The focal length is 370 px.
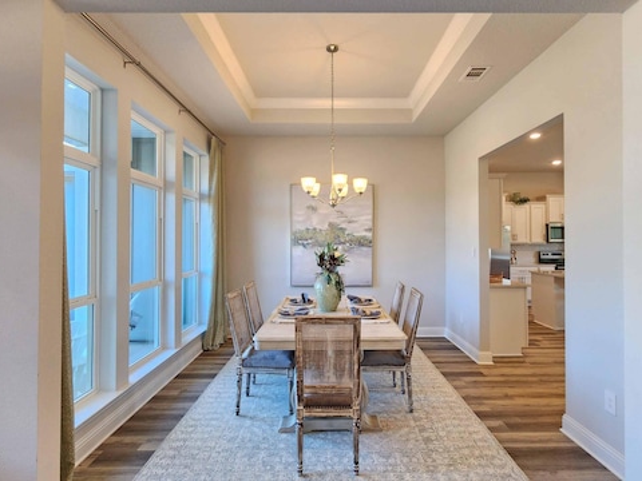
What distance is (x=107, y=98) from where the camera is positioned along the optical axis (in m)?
2.82

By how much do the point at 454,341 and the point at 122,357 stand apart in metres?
3.96

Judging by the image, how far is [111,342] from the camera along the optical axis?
9.29ft

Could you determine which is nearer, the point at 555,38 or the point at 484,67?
the point at 555,38

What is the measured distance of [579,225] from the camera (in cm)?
257

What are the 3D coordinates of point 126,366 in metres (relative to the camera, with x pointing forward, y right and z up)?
(2.95, -1.56, -1.01)

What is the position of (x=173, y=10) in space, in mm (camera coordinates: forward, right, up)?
(1706, -684, 1067)

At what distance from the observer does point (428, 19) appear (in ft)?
9.63

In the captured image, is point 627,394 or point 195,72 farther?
point 195,72

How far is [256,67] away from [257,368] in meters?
2.98

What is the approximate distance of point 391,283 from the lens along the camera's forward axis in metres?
5.32

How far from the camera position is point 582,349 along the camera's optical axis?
8.41 feet

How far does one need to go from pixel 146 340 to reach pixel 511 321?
4061mm

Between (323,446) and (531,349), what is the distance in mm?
3441

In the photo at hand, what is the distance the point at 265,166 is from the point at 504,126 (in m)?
3.14

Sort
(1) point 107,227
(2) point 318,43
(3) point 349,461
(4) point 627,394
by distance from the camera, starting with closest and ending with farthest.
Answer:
(4) point 627,394 < (3) point 349,461 < (1) point 107,227 < (2) point 318,43

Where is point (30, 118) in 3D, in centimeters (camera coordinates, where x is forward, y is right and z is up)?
(153, -120, 51)

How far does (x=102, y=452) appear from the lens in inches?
96.4

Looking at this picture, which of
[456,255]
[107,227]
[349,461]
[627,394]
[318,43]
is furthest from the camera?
[456,255]

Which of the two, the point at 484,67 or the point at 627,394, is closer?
the point at 627,394

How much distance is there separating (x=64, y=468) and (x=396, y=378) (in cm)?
271

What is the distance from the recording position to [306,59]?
12.0 ft

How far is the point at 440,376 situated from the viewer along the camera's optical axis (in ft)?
12.3
